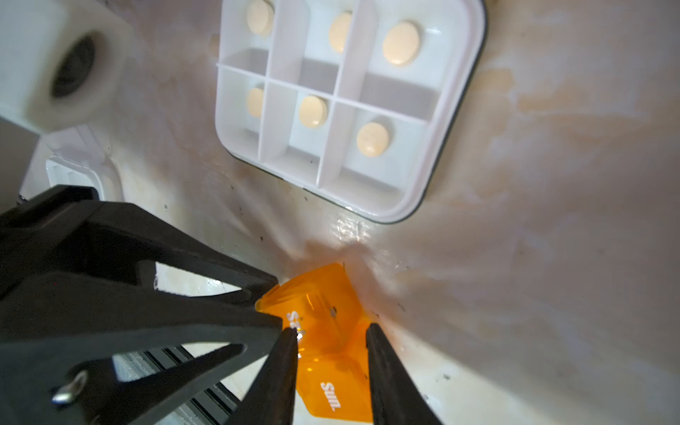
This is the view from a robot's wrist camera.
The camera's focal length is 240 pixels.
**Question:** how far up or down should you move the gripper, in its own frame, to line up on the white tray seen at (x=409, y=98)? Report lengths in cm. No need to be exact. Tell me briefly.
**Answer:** Roughly 8 centimetres up.

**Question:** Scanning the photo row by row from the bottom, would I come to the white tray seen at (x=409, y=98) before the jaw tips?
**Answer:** No.

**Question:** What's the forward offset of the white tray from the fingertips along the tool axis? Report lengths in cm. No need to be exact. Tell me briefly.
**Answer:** About 3 centimetres.

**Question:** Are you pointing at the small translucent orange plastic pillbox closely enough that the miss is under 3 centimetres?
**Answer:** Yes.

